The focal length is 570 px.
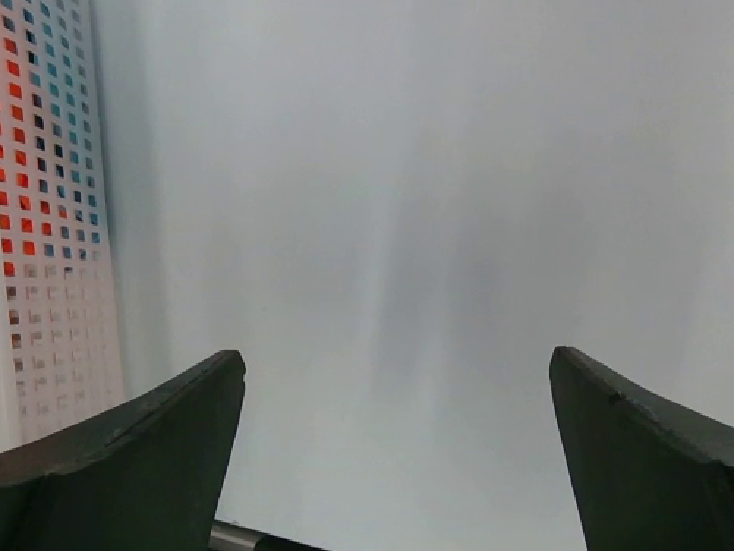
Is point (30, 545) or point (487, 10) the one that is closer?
point (30, 545)

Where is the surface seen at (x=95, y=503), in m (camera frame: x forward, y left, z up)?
(0.081, 0.038, -0.032)

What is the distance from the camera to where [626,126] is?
0.255 m

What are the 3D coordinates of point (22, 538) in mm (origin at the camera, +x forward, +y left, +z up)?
(66, 39, -30)

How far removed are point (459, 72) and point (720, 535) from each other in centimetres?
25.1

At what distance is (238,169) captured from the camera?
1.063 feet

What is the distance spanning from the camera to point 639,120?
0.832ft

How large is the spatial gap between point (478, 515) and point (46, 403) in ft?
0.700

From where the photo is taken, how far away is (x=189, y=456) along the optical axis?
0.115 m

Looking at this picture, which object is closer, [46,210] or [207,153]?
[46,210]

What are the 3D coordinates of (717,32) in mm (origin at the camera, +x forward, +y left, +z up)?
(243, -153, 106)

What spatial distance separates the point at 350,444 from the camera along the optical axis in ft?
0.990

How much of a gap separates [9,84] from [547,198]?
25.4 centimetres

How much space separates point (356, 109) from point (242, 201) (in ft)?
0.266

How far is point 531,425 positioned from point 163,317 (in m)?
0.216

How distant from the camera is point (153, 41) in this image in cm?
34.4

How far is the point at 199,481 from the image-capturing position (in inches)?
4.73

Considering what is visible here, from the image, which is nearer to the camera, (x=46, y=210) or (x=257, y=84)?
(x=46, y=210)

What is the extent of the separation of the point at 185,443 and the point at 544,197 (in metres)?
0.208

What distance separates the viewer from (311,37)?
0.309m

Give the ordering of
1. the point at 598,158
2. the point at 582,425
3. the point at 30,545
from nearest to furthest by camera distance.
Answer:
the point at 30,545
the point at 582,425
the point at 598,158

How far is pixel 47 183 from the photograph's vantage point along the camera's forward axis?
0.960ft

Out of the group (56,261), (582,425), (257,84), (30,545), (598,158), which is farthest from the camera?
(257,84)
